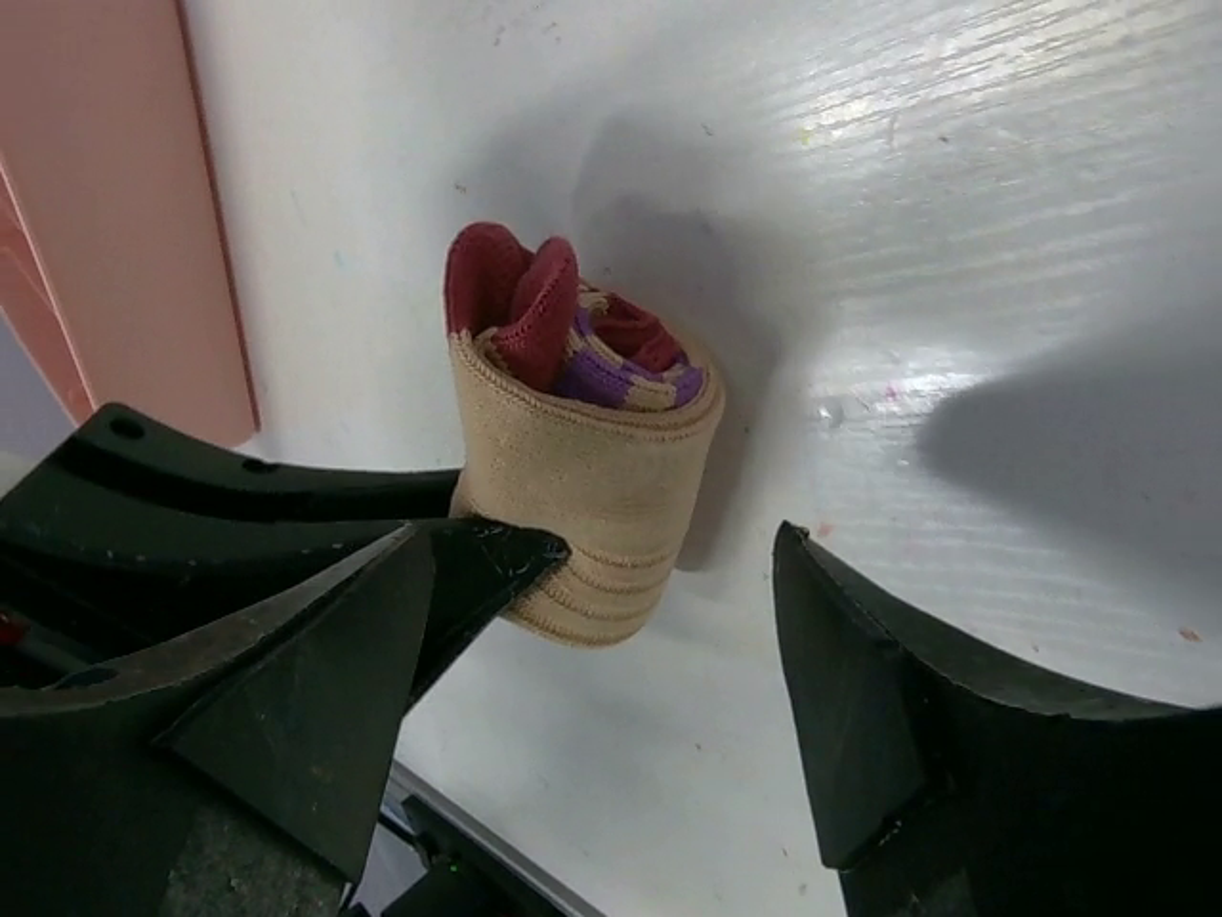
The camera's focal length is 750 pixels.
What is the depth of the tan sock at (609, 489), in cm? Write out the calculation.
True span ≈ 5.8 cm
Opposite edges: (457, 488), (698, 490)
Span in the image = √((698 - 457)² + (490 - 488)²) = 241 px
Distance = focal length × true span / span in the image = 750 × 5.8 / 241 = 18.0 cm
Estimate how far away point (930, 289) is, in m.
0.137
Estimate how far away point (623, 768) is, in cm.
30.8
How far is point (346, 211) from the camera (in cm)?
28.6
